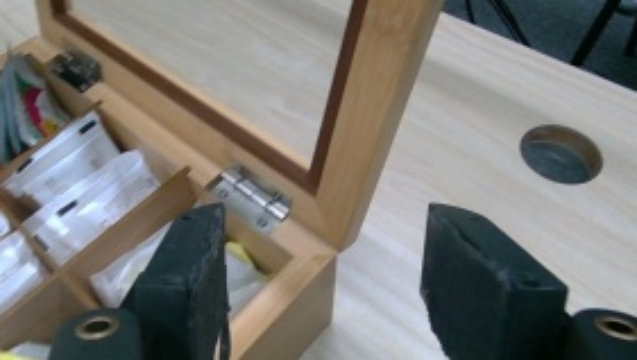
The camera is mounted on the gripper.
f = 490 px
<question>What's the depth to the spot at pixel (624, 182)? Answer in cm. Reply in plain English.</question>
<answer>Approximately 31.5 cm.</answer>
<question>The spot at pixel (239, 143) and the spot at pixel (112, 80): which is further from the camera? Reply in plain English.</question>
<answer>My answer is the spot at pixel (112, 80).</answer>
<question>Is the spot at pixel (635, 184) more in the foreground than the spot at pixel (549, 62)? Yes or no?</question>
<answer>yes</answer>
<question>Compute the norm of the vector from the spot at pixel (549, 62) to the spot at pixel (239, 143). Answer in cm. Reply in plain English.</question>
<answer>About 27.6 cm, straight-line.</answer>
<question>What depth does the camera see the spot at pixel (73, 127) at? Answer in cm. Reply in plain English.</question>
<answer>The depth is 23.9 cm.</answer>
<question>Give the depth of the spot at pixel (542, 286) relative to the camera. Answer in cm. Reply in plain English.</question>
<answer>About 6.9 cm.</answer>
